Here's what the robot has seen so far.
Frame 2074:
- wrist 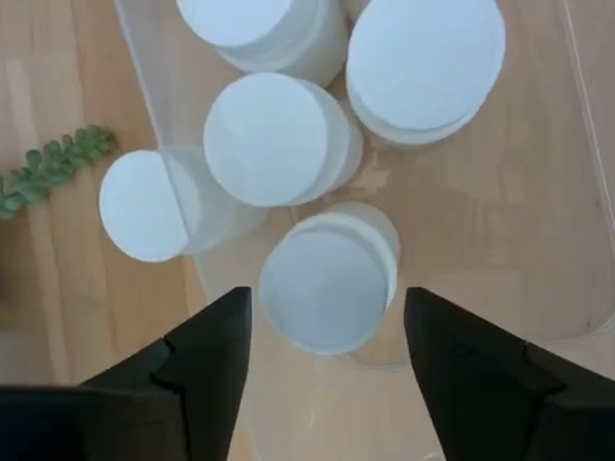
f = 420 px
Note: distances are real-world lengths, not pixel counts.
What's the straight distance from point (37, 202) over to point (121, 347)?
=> 3.5 inches.
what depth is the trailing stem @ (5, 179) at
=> 8.5 inches.
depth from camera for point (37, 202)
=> 8.3 inches.
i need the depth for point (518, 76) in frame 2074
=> 6.5 inches.
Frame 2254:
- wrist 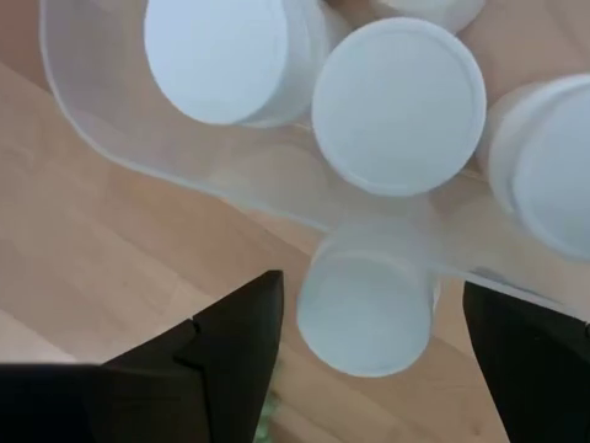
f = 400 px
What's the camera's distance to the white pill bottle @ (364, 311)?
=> 3.8 inches.
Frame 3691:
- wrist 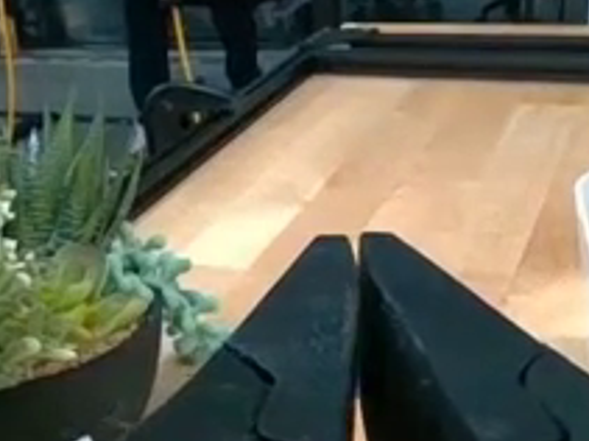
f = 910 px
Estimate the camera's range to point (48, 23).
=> 151.0 inches.
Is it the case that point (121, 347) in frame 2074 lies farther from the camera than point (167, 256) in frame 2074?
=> Yep.
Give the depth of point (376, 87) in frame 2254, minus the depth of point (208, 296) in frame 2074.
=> -4.8 inches.
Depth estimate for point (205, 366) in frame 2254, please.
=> 2.4 inches.
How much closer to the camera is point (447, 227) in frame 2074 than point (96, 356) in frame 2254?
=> 2.4 inches.
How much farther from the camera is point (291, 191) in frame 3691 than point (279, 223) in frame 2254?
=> 16.6 inches.
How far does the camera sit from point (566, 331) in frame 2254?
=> 2.6 inches.
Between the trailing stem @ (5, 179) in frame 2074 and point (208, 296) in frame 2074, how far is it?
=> 5.2 inches.
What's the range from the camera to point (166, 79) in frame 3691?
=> 95.2 inches.
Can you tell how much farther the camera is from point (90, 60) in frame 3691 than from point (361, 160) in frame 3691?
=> 127.2 inches.
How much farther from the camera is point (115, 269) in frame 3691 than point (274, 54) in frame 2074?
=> 10.0 inches.
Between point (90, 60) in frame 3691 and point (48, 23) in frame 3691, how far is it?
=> 9.5 inches.
